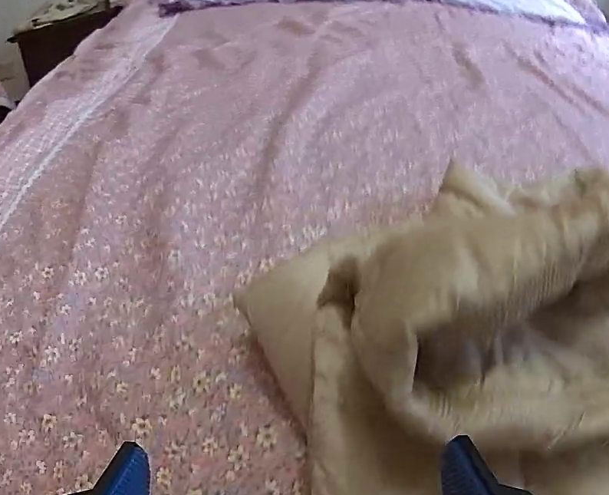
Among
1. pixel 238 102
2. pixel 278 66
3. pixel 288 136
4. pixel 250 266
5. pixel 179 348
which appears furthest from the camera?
pixel 278 66

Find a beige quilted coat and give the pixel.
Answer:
(571, 361)

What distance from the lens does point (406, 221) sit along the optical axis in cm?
37.3

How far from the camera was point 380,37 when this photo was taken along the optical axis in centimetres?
84.4

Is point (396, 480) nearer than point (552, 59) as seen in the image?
Yes

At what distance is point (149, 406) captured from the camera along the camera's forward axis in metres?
0.244

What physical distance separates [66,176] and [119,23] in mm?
891

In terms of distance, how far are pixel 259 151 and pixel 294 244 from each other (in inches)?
6.24

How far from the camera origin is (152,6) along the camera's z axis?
1220 mm

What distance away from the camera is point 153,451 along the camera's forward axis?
21.9 cm

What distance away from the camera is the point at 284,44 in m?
0.811

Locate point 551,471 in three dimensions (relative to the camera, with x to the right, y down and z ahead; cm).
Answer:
(12.0, 10.2, 18.3)

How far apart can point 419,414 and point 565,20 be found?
1.633 m

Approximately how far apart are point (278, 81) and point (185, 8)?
2.524 feet

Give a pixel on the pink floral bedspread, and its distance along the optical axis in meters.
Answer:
(164, 239), 0.366 meters

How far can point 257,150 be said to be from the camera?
0.475 meters

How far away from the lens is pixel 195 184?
0.429 m

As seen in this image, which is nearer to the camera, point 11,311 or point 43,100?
point 11,311

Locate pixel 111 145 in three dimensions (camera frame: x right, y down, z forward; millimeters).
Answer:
(-224, -128, 515)
